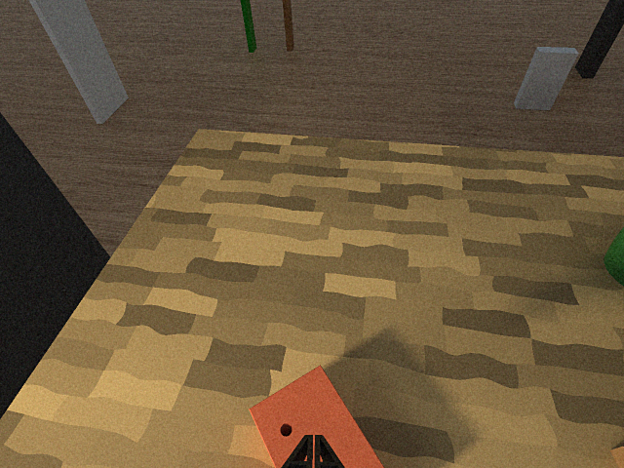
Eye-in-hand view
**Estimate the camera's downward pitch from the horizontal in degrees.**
49

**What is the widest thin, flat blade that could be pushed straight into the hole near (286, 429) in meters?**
0.007

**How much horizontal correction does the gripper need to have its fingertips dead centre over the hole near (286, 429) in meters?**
0.022

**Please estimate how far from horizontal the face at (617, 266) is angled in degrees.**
82

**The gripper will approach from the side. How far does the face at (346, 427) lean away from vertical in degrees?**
90

